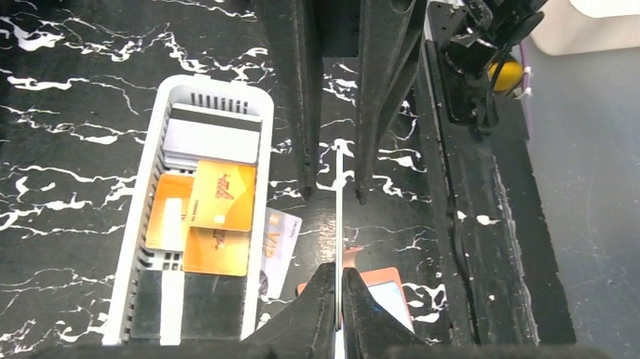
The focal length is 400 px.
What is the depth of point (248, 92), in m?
0.399
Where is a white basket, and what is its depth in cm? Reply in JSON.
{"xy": [237, 98], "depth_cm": 40.3}
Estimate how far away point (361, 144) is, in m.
0.158
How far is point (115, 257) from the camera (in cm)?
35.1
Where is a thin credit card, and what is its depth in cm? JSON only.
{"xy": [169, 228], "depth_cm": 35.2}
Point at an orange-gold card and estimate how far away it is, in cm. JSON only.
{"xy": [224, 188], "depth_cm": 37.0}
